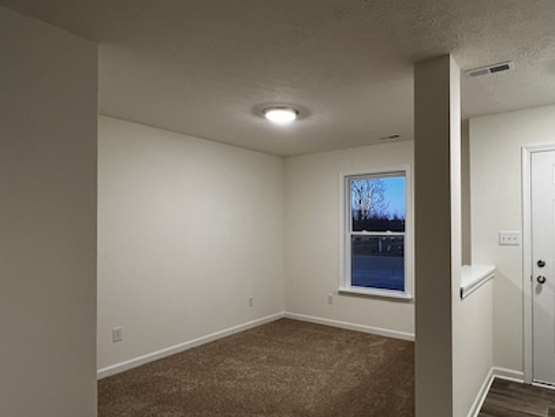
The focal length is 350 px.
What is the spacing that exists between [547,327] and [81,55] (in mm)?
3869

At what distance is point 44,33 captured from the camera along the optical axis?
2052 mm

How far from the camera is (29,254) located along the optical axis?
193 cm

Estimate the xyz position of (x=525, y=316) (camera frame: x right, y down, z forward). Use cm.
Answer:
(220, 96, 276)

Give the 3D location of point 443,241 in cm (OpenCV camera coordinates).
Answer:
(98, 19, 192)

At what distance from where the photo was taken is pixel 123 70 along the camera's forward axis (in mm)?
2591

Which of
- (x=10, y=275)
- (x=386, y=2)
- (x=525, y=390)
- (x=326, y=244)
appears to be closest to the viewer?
(x=386, y=2)

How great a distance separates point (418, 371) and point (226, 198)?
324cm

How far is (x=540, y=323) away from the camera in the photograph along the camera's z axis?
8.83 feet

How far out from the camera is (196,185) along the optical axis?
437cm

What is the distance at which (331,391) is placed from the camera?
2855 millimetres

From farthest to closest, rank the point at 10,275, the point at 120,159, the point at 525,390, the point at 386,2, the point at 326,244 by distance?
the point at 326,244, the point at 120,159, the point at 525,390, the point at 10,275, the point at 386,2

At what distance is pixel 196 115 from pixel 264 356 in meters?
2.52

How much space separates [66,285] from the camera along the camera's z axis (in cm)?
205

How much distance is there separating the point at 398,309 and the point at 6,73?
4045 mm

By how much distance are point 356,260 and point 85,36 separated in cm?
382

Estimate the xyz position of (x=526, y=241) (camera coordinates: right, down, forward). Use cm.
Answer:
(222, 29, 280)

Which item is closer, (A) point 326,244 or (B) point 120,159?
(B) point 120,159

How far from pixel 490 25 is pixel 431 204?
38.4 inches

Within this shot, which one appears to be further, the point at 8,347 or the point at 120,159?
the point at 120,159

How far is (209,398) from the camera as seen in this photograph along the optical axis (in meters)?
2.90

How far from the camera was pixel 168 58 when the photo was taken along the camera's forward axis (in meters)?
2.35

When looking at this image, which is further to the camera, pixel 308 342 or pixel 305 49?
pixel 308 342
